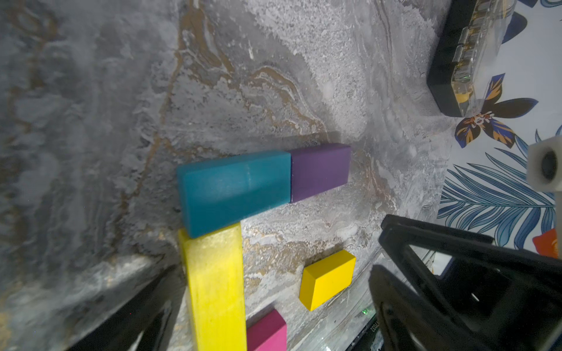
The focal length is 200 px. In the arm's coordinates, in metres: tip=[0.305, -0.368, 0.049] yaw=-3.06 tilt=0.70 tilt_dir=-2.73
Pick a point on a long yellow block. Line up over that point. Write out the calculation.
Long yellow block: at (211, 254)
Spot straight below the gripper: (240, 240)
Gap right in the image ~ -0.022 m
Gap up in the image ~ 0.009 m, ignoring height (the point only appears below the landing spot because of the viewpoint)
Image right, in the arm's axes = (cos(yaw), sin(yaw)) = (cos(-3.06), sin(-3.06)) = (-0.997, -0.082)
Image up, in the arm's axes = (-sin(yaw), cos(yaw)) = (0.082, -0.997)
Move = gap right * image right + gap up * image up = -0.022 * (-0.997, -0.082) + 0.009 * (0.082, -0.997) = (0.023, -0.007) m
New position = tip + move = (0.305, -0.368) + (0.023, -0.007) = (0.328, -0.375) m
Distance to move = sqrt(0.023**2 + (-0.007)**2) = 0.024 m
Lined up before the move (within 0.02 m)? 0.024 >= 0.02, so no
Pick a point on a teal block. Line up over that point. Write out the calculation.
Teal block: at (231, 188)
Spot straight below the gripper: (240, 240)
Gap right in the image ~ -0.011 m
Gap up in the image ~ 0.039 m
Image right, in the arm's axes = (cos(yaw), sin(yaw)) = (cos(-3.06), sin(-3.06)) = (-0.997, -0.082)
Image up, in the arm's axes = (-sin(yaw), cos(yaw)) = (0.082, -0.997)
Move = gap right * image right + gap up * image up = -0.011 * (-0.997, -0.082) + 0.039 * (0.082, -0.997) = (0.014, -0.038) m
New position = tip + move = (0.305, -0.368) + (0.014, -0.038) = (0.319, -0.406) m
Distance to move = sqrt(0.014**2 + (-0.038)**2) = 0.040 m
Lined up before the move (within 0.02 m)? 0.040 >= 0.02, so no
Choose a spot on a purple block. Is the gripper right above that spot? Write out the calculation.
Purple block: at (319, 163)
Spot straight below the gripper: (240, 240)
Gap right in the image ~ 0.052 m
Gap up in the image ~ 0.041 m
Image right, in the arm's axes = (cos(yaw), sin(yaw)) = (cos(-3.06), sin(-3.06)) = (-0.997, -0.082)
Image up, in the arm's axes = (-sin(yaw), cos(yaw)) = (0.082, -0.997)
Move = gap right * image right + gap up * image up = 0.052 * (-0.997, -0.082) + 0.041 * (0.082, -0.997) = (-0.048, -0.045) m
New position = tip + move = (0.305, -0.368) + (-0.048, -0.045) = (0.257, -0.413) m
Distance to move = sqrt((-0.048)**2 + (-0.045)**2) = 0.066 m
Lined up (within 0.02 m)? 0.066 >= 0.02, so no
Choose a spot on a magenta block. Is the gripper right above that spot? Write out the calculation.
Magenta block: at (266, 334)
Spot straight below the gripper: (240, 240)
Gap right in the image ~ 0.010 m
Gap up in the image ~ -0.069 m
Image right, in the arm's axes = (cos(yaw), sin(yaw)) = (cos(-3.06), sin(-3.06)) = (-0.997, -0.082)
Image up, in the arm's axes = (-sin(yaw), cos(yaw)) = (0.082, -0.997)
Move = gap right * image right + gap up * image up = 0.010 * (-0.997, -0.082) + (-0.069) * (0.082, -0.997) = (-0.016, 0.068) m
New position = tip + move = (0.305, -0.368) + (-0.016, 0.068) = (0.289, -0.300) m
Distance to move = sqrt((-0.016)**2 + 0.068**2) = 0.070 m
Lined up (within 0.02 m)? 0.070 >= 0.02, so no
